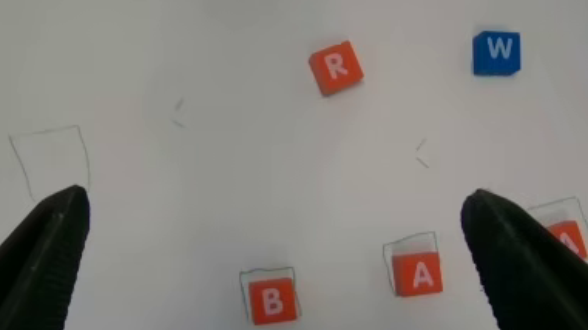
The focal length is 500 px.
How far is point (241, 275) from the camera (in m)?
0.361
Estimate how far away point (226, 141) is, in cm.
36.5
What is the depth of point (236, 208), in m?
0.363
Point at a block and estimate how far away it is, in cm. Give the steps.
Pixel: (337, 70)
Edges: (315, 77), (357, 59)
Size in the image = √((357 − 315)² + (77 − 59)²) = 46 px
Actual size ≈ 3.4 cm
Distance = focal length × actual size ÷ size in the image = 500 × 3.4 ÷ 46 = 37.0 cm
